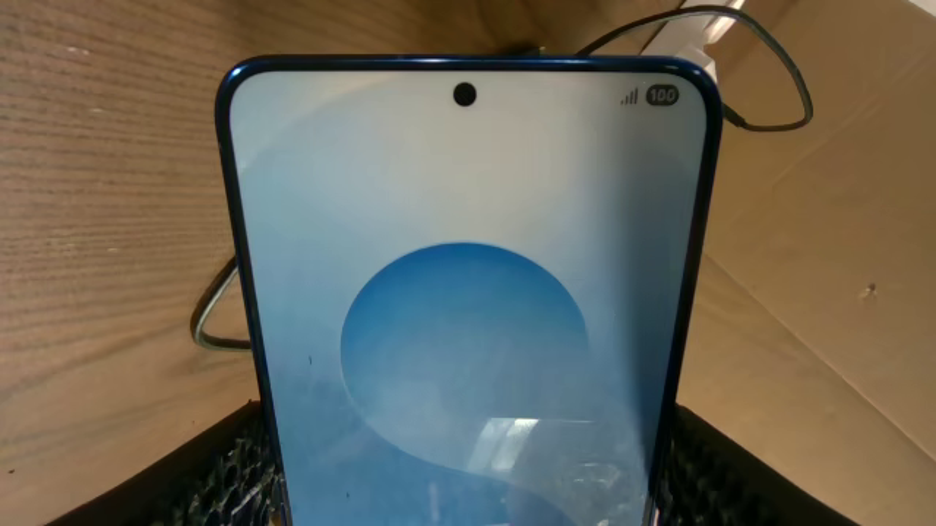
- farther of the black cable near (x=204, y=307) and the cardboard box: cardboard box
